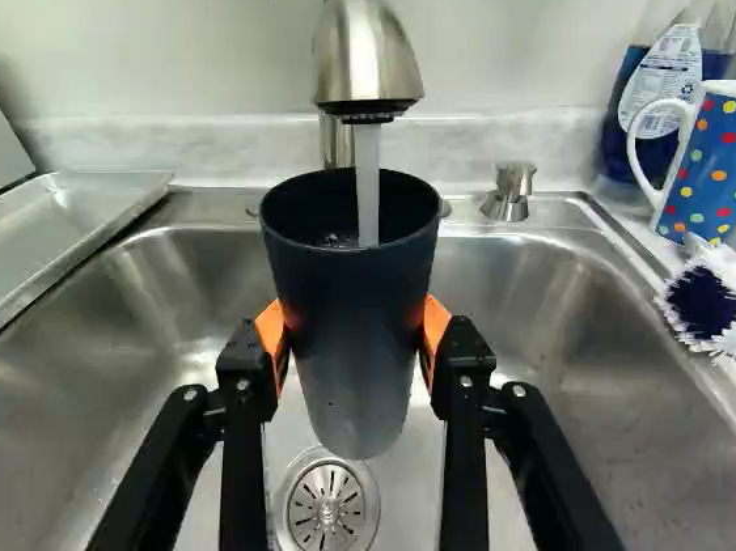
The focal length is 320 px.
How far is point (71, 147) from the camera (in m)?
0.486
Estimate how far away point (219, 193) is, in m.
0.462
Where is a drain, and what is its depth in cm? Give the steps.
Location: (329, 497)
Opposite edges: (278, 499), (377, 499)
Span in the image = 377 - 278 = 99 px
Actual span: about 11.1 cm
Distance from the camera = focal length * actual span / span in the image = 320 * 11.1 / 99 = 35.9 cm
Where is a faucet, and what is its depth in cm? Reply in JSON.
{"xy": [369, 83], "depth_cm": 12.8}
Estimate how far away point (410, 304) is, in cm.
11.6
